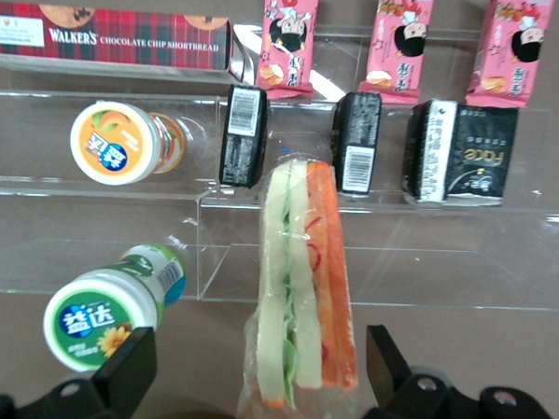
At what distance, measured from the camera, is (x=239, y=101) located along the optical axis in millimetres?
257

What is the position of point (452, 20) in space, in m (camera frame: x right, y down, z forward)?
(0.186, -0.204, 0.377)

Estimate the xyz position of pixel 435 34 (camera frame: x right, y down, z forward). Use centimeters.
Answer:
(16.8, -19.0, 37.9)

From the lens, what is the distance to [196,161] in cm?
39.3

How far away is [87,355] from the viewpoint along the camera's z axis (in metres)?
0.194

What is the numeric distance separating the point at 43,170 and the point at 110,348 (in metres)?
0.302

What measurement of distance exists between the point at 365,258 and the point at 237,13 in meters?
0.303

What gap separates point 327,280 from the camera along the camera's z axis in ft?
0.663

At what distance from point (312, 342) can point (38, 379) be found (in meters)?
0.446

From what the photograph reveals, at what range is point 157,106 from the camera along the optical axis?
0.376 metres

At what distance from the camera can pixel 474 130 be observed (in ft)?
0.907

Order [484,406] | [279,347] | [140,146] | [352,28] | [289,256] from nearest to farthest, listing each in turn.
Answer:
[484,406] < [279,347] < [289,256] < [140,146] < [352,28]

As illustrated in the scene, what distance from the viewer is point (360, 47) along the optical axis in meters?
0.383

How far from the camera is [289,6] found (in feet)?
1.042

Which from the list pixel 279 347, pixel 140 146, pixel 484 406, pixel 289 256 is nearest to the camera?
pixel 484 406

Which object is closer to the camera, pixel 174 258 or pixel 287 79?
pixel 174 258

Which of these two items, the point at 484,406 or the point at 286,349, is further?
the point at 286,349

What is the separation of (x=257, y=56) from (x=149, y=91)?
12.3 cm

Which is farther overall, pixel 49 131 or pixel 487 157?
pixel 49 131

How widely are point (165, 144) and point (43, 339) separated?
34.5 centimetres

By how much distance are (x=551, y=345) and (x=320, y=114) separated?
400 mm

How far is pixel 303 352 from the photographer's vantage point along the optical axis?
18.0cm

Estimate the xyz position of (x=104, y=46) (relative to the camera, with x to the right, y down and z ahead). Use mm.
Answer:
(-139, -130, 284)
